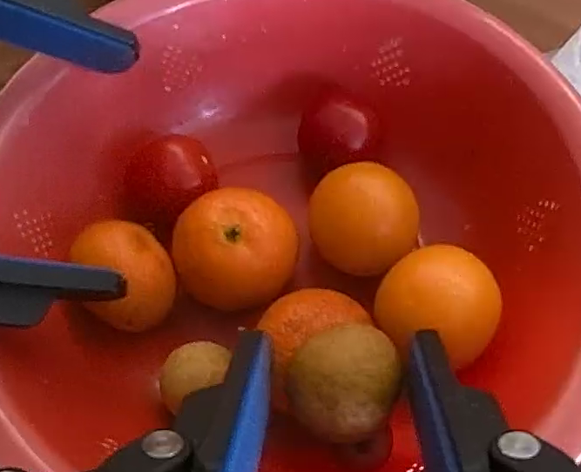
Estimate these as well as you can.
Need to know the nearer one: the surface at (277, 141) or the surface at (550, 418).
The surface at (550, 418)
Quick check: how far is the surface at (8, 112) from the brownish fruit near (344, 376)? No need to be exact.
0.13m
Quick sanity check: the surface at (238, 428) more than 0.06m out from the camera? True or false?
True
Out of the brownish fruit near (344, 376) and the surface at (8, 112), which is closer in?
The brownish fruit near (344, 376)
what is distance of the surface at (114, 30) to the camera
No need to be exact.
0.14m
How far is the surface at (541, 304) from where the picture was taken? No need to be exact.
0.13m
